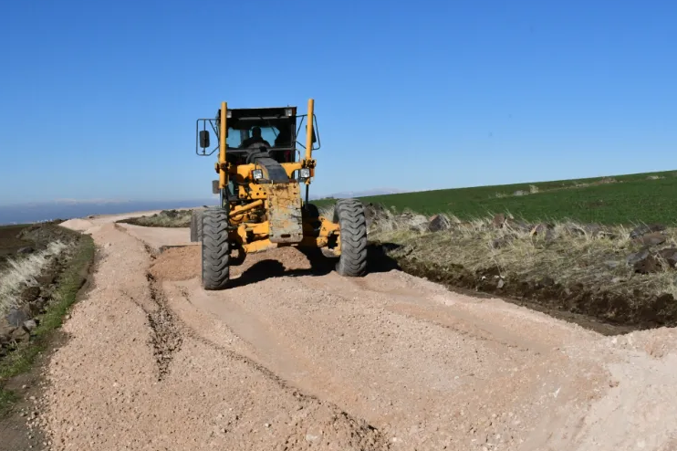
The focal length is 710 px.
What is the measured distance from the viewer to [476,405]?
5.90 metres

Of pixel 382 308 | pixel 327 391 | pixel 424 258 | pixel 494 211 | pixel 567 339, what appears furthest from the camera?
pixel 494 211

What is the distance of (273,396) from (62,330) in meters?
5.28

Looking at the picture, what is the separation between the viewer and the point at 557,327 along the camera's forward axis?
8.99 meters

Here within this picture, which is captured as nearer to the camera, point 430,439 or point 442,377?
point 430,439

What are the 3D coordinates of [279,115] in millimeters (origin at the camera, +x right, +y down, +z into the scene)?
(-1242, -2326, 15201)

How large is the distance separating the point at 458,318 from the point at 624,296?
2580mm

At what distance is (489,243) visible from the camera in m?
15.1

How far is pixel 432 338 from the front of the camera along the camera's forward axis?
8.52 metres

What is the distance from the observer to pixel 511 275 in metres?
12.8

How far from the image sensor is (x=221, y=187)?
48.6 feet

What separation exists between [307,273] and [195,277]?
2326 mm

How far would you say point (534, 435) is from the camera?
5146mm

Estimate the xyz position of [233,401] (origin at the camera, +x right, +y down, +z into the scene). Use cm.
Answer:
(-100, 168, 677)

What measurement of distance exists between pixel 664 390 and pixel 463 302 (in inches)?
241

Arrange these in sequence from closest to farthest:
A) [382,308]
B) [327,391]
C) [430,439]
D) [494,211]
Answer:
[430,439] → [327,391] → [382,308] → [494,211]

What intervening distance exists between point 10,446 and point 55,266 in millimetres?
13738

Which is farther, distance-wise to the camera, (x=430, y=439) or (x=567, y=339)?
(x=567, y=339)

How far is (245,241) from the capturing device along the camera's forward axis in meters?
13.5

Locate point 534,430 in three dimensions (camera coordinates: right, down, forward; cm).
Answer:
(146, 153, 520)

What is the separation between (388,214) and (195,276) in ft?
34.2

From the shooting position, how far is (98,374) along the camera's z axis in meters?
8.16

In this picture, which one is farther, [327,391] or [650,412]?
[327,391]
